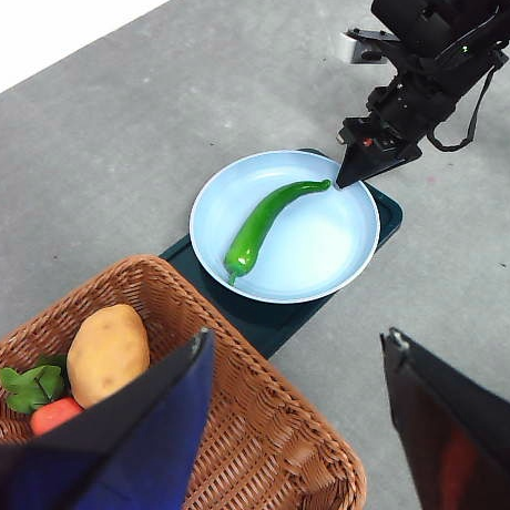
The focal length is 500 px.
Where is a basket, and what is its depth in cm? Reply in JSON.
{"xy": [271, 454], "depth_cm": 41.8}
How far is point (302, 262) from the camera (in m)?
0.533
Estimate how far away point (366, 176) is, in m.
0.557
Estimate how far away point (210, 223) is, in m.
0.552
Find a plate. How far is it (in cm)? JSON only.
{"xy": [319, 244], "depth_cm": 54.6}
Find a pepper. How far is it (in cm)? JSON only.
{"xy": [241, 257], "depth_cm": 50.6}
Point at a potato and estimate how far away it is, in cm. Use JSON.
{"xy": [108, 355], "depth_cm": 40.3}
